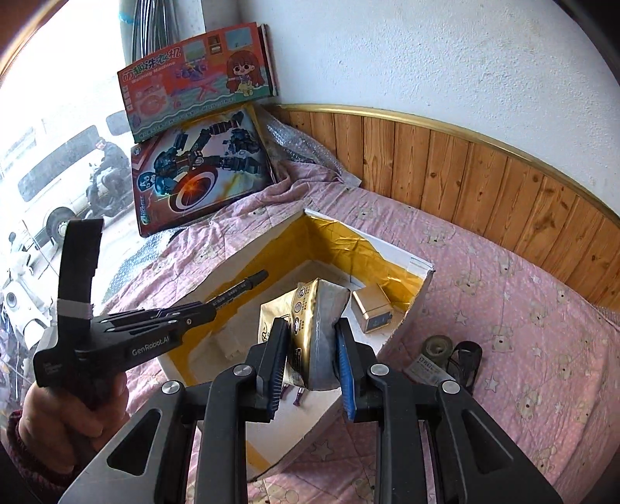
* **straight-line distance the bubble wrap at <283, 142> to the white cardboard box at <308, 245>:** 400 millimeters.
